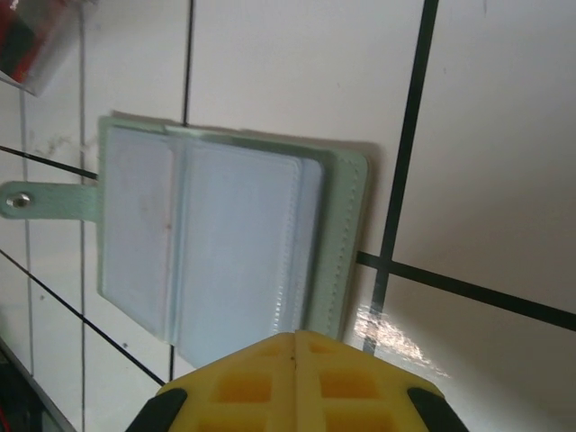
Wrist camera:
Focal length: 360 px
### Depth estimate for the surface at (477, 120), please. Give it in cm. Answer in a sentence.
The surface at (477, 120) lies at roughly 8.8 centimeters from the camera.

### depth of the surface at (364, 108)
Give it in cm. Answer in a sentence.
The camera is separated from the surface at (364, 108) by 10.6 centimeters.

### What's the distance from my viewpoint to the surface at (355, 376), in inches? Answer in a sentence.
Along the camera's viewing axis, the surface at (355, 376) is 2.8 inches out.

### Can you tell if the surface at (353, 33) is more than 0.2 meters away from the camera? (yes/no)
no

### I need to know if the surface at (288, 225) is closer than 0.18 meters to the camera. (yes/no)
yes

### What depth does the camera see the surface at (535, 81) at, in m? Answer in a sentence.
Seen from the camera, the surface at (535, 81) lies at a depth of 0.080 meters.

